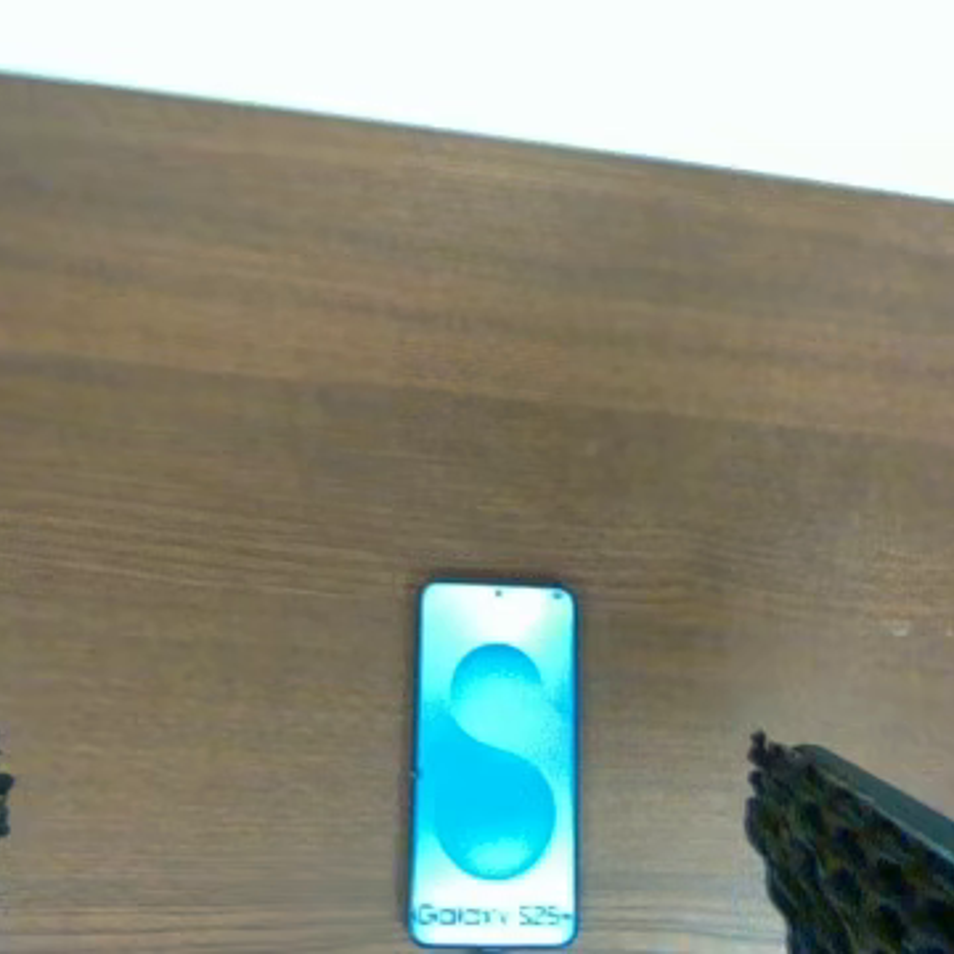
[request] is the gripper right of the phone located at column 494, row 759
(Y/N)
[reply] N
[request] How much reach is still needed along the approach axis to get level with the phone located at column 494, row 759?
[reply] approximately 22.2 centimeters
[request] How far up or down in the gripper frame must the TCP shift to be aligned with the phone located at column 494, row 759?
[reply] down: 21.2 centimeters
